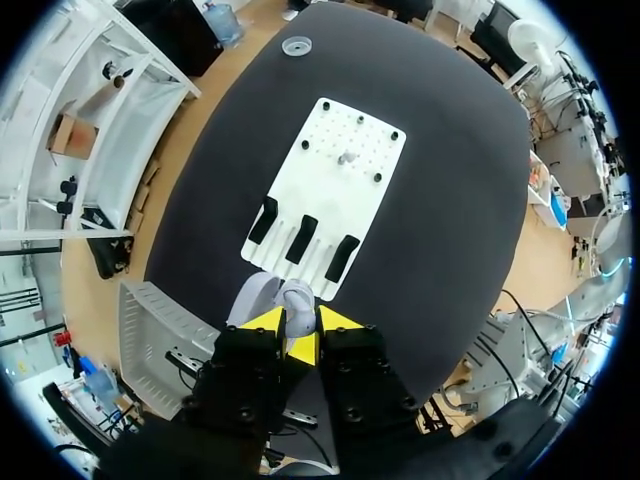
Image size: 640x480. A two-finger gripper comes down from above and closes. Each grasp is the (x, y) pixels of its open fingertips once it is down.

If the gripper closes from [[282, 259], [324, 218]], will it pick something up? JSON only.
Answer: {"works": true}

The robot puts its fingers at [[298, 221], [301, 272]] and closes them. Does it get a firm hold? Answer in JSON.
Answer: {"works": false, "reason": "finger_hits_object"}

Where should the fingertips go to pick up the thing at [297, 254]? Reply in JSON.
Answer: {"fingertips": [[290, 233], [316, 246]]}

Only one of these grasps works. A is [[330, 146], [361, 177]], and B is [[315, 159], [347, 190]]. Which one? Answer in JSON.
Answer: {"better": "A", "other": "misses"}

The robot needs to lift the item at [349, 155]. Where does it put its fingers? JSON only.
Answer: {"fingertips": [[327, 163], [363, 160]]}

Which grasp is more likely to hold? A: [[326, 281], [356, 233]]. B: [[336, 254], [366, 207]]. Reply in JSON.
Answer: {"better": "A", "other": "slips"}

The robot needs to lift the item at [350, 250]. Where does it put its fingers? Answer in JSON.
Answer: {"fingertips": [[327, 250], [353, 263]]}

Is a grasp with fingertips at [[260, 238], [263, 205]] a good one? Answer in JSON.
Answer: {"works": false, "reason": "too_narrow"}

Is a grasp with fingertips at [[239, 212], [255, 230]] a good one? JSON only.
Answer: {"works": false, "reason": "finger_hits_object"}

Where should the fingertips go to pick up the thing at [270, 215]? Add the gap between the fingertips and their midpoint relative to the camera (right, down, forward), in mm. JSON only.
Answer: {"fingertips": [[254, 215], [279, 227]], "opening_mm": 43, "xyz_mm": [-60, -18, 307]}

